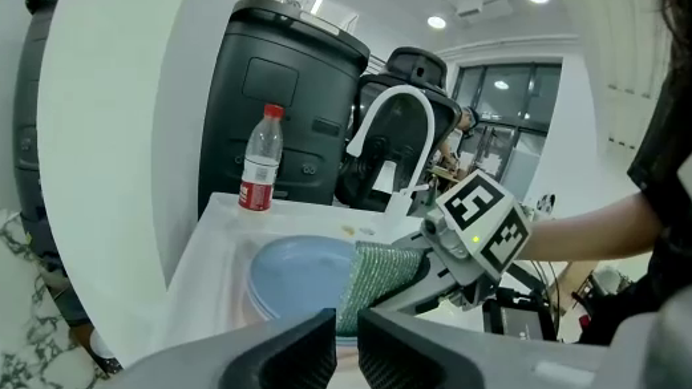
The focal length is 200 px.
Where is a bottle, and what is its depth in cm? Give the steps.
Pixel: (264, 142)
Opposite edges: (246, 154), (279, 160)
Apparent size = √((279 - 246)² + (160 - 154)²) = 34 px
True size ≈ 5.9 cm
Distance from the camera = focal length · true size / apparent size = 200 · 5.9 / 34 = 34.7 cm
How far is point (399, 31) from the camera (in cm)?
479.0
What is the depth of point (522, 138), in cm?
397.0
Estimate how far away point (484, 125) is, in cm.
490.1
